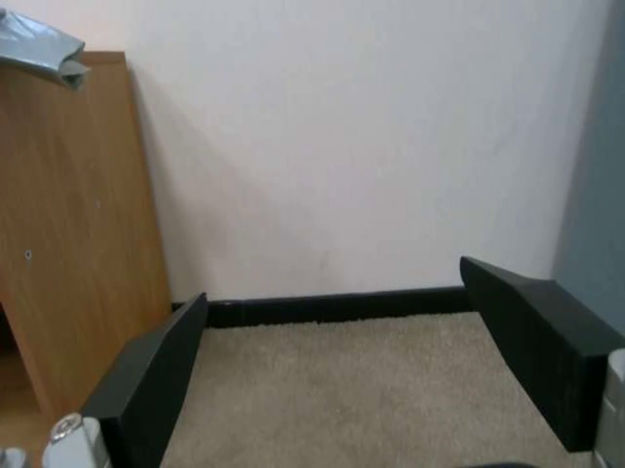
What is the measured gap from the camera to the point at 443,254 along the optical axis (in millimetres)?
665

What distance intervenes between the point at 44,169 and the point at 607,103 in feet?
2.73

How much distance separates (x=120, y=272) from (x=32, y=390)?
191mm

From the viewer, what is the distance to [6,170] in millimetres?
316

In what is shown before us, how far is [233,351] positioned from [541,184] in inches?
26.40

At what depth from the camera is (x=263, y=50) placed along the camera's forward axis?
54.3 cm

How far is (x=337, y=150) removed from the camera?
59.7cm

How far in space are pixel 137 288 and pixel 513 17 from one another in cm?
73.9

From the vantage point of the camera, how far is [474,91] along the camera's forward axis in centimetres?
56.9

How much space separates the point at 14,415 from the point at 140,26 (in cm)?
49.0

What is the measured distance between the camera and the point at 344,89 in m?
0.56

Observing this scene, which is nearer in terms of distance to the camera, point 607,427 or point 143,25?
point 607,427

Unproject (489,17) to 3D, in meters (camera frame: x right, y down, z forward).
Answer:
(0.301, -0.280, 0.534)

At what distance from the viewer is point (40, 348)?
1.146ft

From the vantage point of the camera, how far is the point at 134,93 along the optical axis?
1.827ft

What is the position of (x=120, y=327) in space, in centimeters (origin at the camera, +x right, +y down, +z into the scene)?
(-30.9, 11.0, 49.8)

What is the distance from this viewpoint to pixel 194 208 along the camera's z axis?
2.046ft

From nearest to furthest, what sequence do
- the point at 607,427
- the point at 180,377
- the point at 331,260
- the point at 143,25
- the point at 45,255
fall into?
the point at 607,427, the point at 180,377, the point at 45,255, the point at 143,25, the point at 331,260

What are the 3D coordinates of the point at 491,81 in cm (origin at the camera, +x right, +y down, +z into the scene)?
(32.1, -20.9, 56.5)

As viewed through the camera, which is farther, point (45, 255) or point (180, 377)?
point (45, 255)

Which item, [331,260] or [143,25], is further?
[331,260]

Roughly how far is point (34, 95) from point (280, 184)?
14.37 inches

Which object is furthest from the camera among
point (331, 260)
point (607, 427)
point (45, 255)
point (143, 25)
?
point (331, 260)
